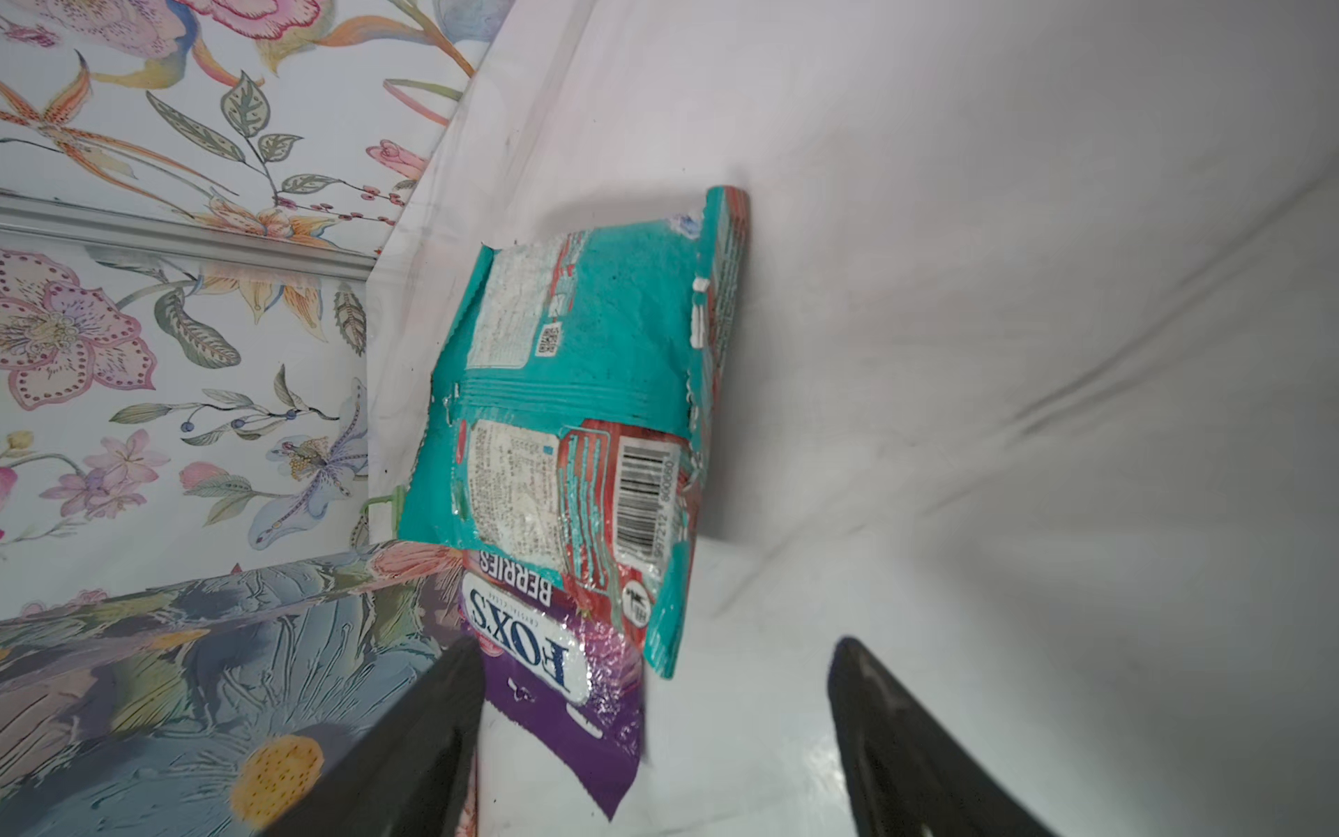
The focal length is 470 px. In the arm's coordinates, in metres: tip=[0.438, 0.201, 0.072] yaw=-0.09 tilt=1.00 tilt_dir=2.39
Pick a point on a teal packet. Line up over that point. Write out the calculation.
Teal packet: at (560, 472)
Going straight down, the gripper lands at: (807, 596)
Offset right in the image ≈ -0.057 m
Offset up in the image ≈ 0.032 m
Image right, in the arm's axes = (cos(yaw), sin(yaw)) = (cos(-0.09), sin(-0.09)) = (0.996, -0.090)
Image up, in the arm's axes = (-sin(yaw), cos(yaw)) = (0.090, 0.996)
Move = offset right * image right + offset up * image up = -0.057 * (0.996, -0.090) + 0.032 * (0.090, 0.996) = (-0.054, 0.037) m
Target = tip + move = (0.438, 0.201) + (-0.054, 0.037) = (0.384, 0.238) m
Distance to move = sqrt((-0.054)^2 + 0.037^2) = 0.065 m
Lined up to begin with (within 0.02 m)? 0.065 >= 0.02, so no
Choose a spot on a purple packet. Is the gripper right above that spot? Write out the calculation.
Purple packet: at (560, 664)
Going straight down, the gripper lands at: (807, 596)
Offset right in the image ≈ -0.107 m
Offset up in the image ≈ -0.048 m
Image right, in the arm's axes = (cos(yaw), sin(yaw)) = (cos(-0.09), sin(-0.09)) = (0.996, -0.090)
Image up, in the arm's axes = (-sin(yaw), cos(yaw)) = (0.090, 0.996)
Move = offset right * image right + offset up * image up = -0.107 * (0.996, -0.090) + (-0.048) * (0.090, 0.996) = (-0.111, -0.038) m
Target = tip + move = (0.438, 0.201) + (-0.111, -0.038) = (0.327, 0.163) m
Distance to move = sqrt((-0.111)^2 + (-0.038)^2) = 0.117 m
Lined up (within 0.02 m)? 0.117 >= 0.02, so no
